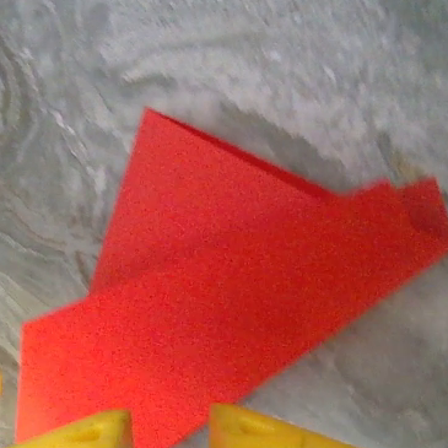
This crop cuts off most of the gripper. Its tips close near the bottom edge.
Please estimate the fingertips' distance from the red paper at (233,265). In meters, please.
Around 0.044 m
